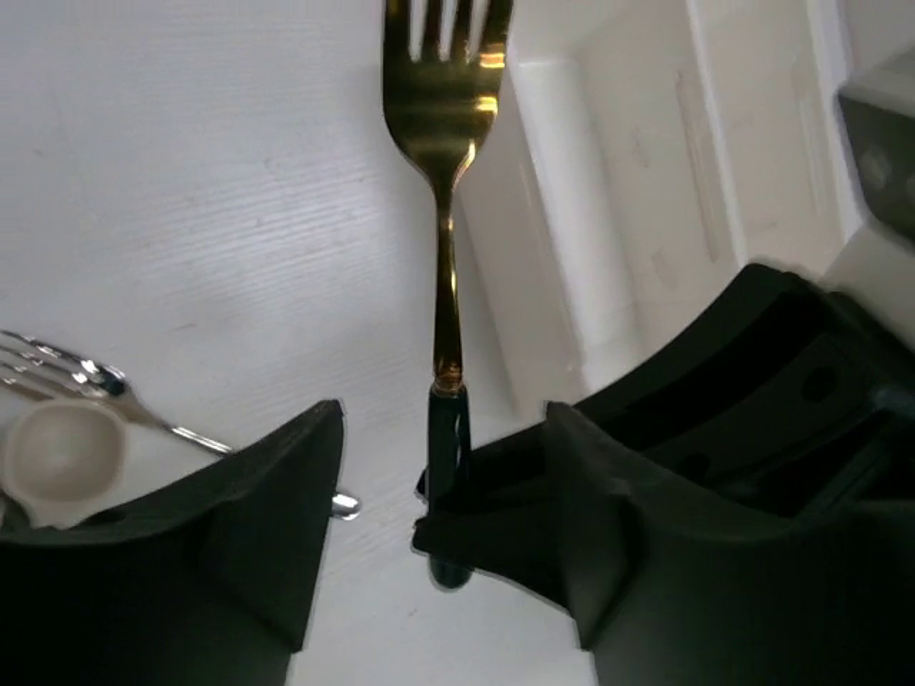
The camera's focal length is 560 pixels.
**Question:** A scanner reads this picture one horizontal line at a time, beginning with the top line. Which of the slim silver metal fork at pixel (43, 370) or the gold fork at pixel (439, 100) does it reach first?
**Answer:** The gold fork.

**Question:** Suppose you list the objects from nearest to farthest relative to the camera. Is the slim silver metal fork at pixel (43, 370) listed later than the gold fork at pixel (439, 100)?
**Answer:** Yes.

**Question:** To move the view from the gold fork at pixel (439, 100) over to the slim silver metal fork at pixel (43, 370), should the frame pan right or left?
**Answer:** Left.

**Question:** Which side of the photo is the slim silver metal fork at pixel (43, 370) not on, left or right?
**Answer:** Right.

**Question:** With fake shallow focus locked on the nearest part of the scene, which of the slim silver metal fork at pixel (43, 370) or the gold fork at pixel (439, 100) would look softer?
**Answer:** The slim silver metal fork.

